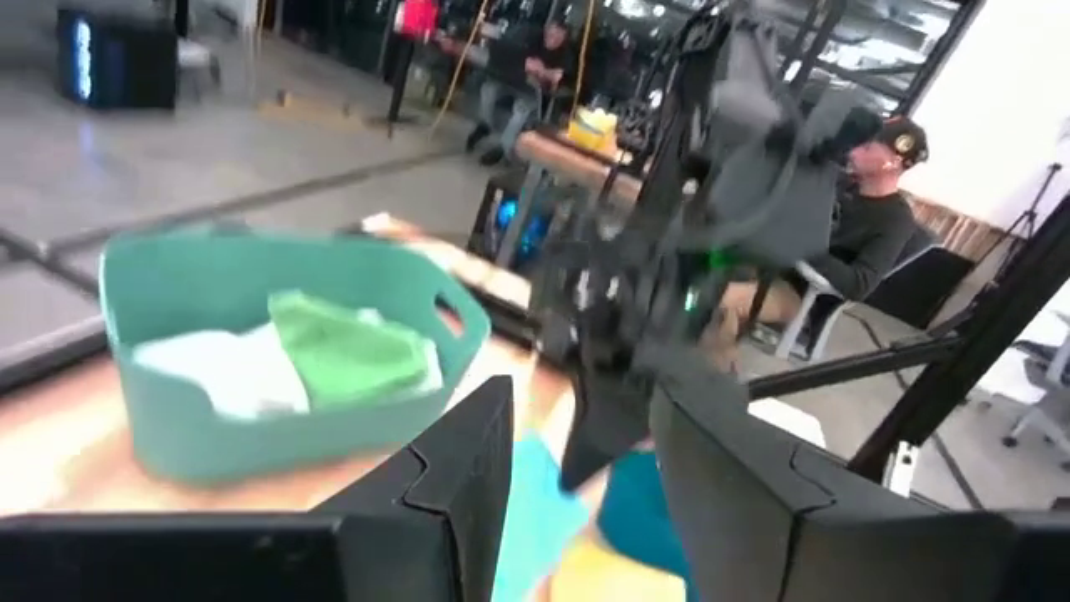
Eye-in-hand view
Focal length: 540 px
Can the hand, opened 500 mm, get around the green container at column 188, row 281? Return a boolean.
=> true
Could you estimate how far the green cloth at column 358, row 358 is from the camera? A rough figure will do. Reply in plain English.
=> Estimated at 460 mm.
